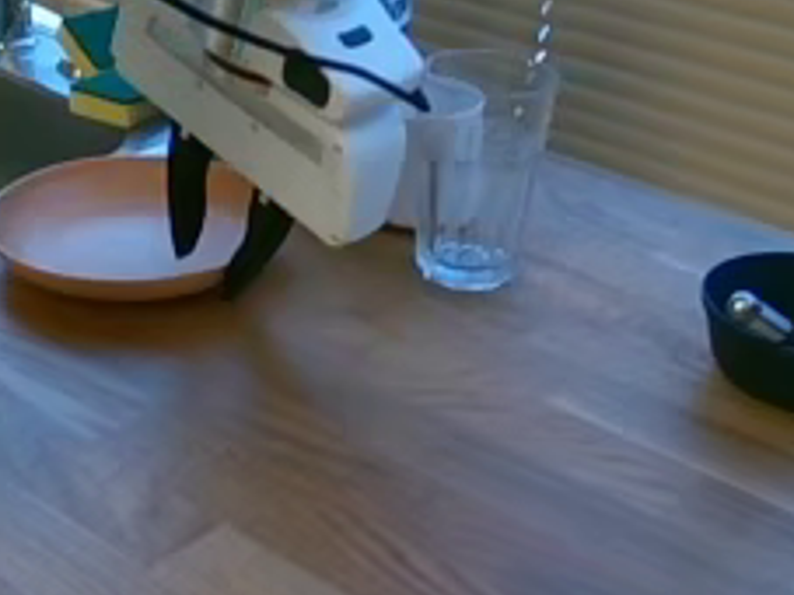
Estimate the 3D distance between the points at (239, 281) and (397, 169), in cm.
13.9
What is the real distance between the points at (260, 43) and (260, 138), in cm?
6.9
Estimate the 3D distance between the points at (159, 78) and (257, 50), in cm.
11.4
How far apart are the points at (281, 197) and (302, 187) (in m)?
0.020
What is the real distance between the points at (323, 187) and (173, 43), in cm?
12.9
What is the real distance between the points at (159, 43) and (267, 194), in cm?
10.5
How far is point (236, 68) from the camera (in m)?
0.717
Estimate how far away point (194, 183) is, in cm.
81.7
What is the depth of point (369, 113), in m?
0.679
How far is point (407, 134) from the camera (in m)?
0.709
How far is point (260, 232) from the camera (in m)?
0.783
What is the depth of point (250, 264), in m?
0.801
